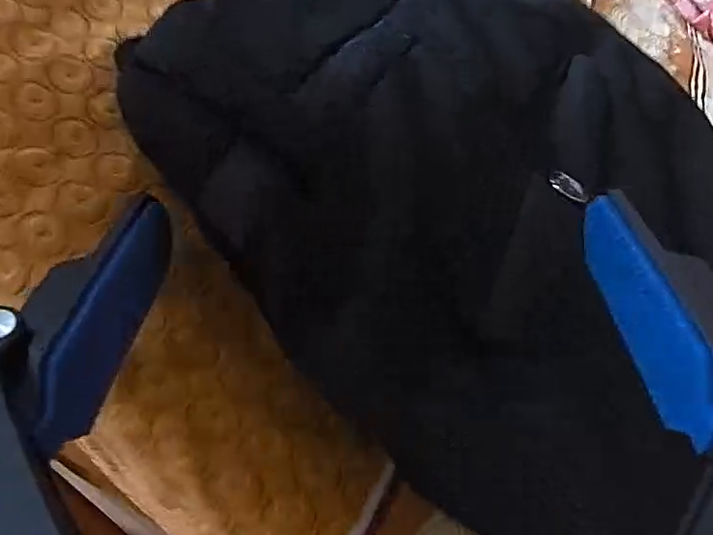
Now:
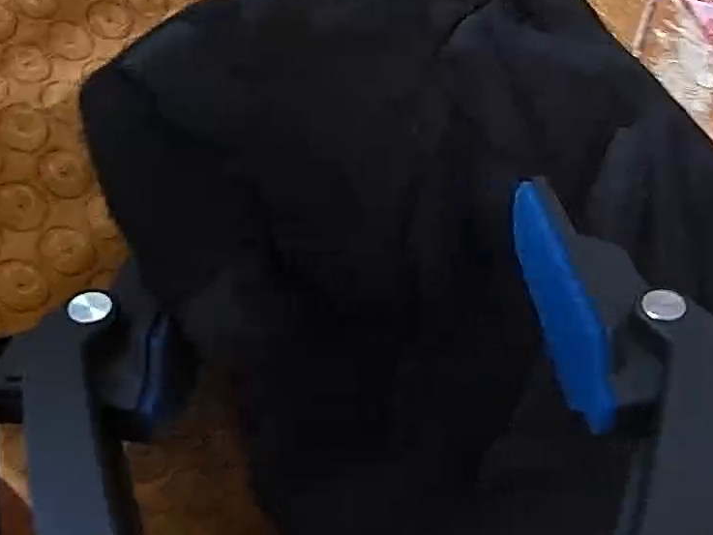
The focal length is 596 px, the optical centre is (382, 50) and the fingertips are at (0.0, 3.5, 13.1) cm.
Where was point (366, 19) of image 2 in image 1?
out of view
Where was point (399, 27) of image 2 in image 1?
out of view
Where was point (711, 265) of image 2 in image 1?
[682, 194]
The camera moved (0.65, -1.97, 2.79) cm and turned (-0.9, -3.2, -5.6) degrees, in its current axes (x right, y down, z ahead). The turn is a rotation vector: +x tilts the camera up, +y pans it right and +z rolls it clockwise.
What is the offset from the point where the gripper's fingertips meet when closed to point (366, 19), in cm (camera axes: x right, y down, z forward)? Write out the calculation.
Same point in image 1: out of view, so can't triangulate
Depth ≈ 16.2 cm
Right of the camera = (x − centre x) × depth / focal length = (366 − 382) × 16.2 / 596 = -0.4 cm
Down from the camera = (y − centre y) × depth / focal length = (19 − 50) × 16.2 / 596 = -0.8 cm
Offset = (right, down, depth) − fingertips = (-0.4, -0.8, 16.2) − (0.0, 3.5, 13.1) = (-0.4, -4.3, 3.1) cm
Would closing now pinch that exact spot? no
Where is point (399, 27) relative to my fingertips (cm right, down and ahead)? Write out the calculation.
Same point in image 1: out of view, so can't triangulate
Depth ≈ 16.5 cm
Right of the camera = (x − centre x) × depth / focal length = (399 − 382) × 16.5 / 596 = 0.5 cm
Down from the camera = (y − centre y) × depth / focal length = (27 − 50) × 16.5 / 596 = -0.6 cm
Offset = (right, down, depth) − fingertips = (0.5, -0.6, 16.5) − (0.0, 3.5, 13.1) = (0.5, -4.1, 3.4) cm
Would closing now pinch that exact spot? no
